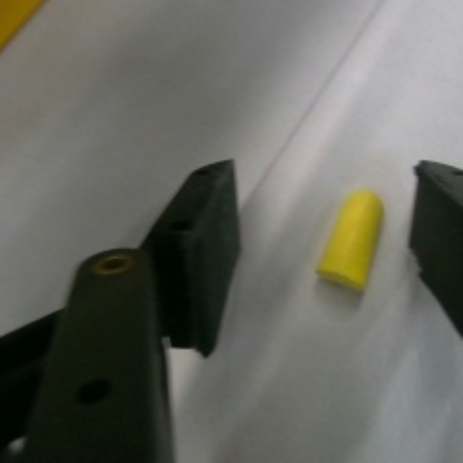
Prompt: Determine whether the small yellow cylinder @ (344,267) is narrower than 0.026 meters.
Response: Yep.

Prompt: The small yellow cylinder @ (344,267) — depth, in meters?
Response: 0.097 meters.

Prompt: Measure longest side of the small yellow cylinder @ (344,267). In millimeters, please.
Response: 24 millimeters.

